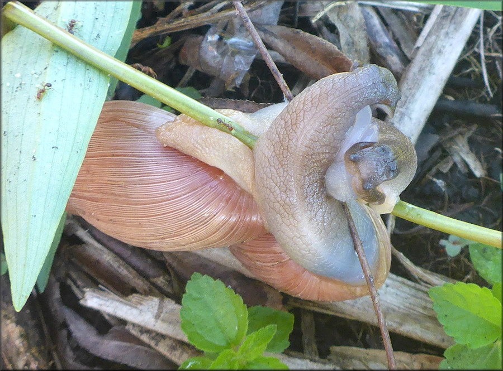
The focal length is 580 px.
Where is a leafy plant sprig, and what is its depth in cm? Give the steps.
Pixel: (231, 328)
Endpoints: (182, 304), (287, 367)
Apparent span = √((287 − 182)² + (367 − 304)²) = 122 px
Real span ≈ 2.1 cm
Distance from the camera = focal length × real span / apparent span = 580 × 2.1 / 122 = 10.0 cm
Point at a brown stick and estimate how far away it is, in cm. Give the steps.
Pixel: (371, 288)
Endpoints: (344, 202), (394, 368)
Apparent span = √((394 − 344)² + (368 − 202)²) = 173 px
Real span ≈ 2.9 cm
Distance from the camera = focal length × real span / apparent span = 580 × 2.9 / 173 = 9.7 cm
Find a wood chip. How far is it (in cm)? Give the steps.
Pixel: (432, 66)
Endpoints: (402, 131), (459, 8)
Apparent span = √((459 − 402)² + (131 − 8)²) = 136 px
Real span ≈ 3.1 cm
Distance from the camera = focal length × real span / apparent span = 580 × 3.1 / 136 = 13.2 cm
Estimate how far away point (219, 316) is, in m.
0.100
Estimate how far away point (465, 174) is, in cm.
14.2
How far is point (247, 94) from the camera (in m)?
0.139
